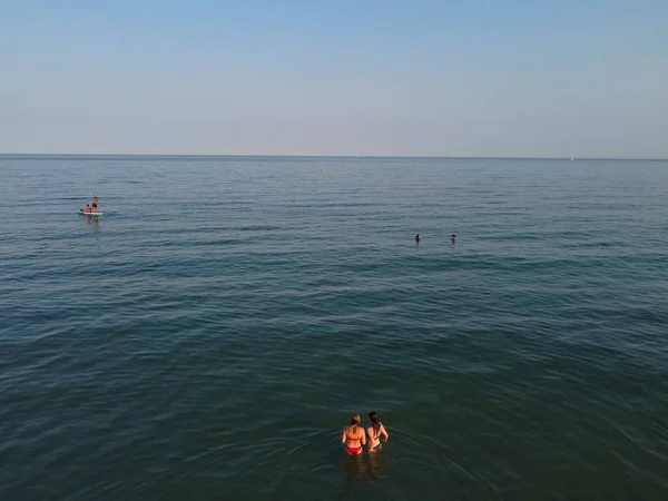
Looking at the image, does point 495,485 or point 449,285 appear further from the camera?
point 449,285

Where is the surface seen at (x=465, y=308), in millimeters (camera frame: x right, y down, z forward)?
(8498, 3765, 31203)

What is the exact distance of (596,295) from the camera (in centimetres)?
3406

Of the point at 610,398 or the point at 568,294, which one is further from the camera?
the point at 568,294

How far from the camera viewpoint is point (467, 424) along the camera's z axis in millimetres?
18609

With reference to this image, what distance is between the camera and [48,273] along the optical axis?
1535 inches

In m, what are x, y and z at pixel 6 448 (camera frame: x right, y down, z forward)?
(-11.33, 6.83, 16.73)

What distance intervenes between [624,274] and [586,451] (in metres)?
27.7

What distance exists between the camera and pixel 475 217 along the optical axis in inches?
2677

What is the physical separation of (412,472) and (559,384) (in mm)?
9368

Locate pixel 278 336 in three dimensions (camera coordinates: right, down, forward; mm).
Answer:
(-3017, 4723, 26516)

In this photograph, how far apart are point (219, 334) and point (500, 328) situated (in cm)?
1586

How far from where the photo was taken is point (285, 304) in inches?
1255

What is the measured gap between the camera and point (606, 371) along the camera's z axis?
22766 millimetres

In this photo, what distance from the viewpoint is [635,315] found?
30.2 m

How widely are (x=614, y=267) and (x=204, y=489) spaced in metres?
39.4

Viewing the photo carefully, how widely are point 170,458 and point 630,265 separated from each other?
41.6m

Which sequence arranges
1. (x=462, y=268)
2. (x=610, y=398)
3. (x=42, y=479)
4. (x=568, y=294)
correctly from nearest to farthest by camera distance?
1. (x=42, y=479)
2. (x=610, y=398)
3. (x=568, y=294)
4. (x=462, y=268)

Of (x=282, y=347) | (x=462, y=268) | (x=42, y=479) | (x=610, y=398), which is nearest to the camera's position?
(x=42, y=479)

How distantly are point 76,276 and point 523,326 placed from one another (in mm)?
32923

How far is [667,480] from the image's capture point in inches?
619

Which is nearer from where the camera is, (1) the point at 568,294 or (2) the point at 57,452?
(2) the point at 57,452

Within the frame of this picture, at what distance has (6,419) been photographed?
18516mm
